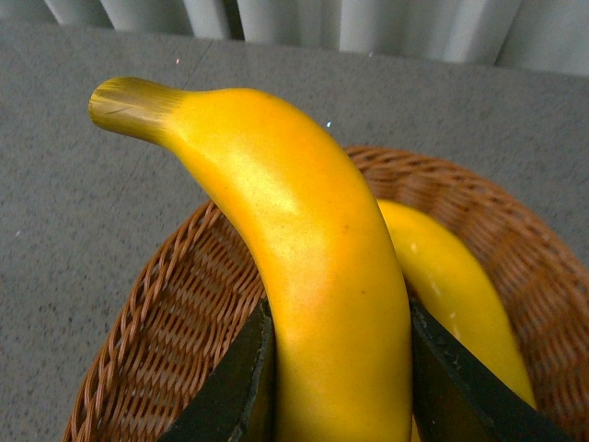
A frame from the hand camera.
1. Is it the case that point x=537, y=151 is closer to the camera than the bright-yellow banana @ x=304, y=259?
Nope
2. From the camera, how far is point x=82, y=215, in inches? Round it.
12 in
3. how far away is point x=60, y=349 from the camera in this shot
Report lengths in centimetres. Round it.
26 cm
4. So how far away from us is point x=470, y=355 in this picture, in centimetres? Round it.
7 cm
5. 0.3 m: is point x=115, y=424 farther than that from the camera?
Nope
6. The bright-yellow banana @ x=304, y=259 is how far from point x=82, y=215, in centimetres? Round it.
30 cm
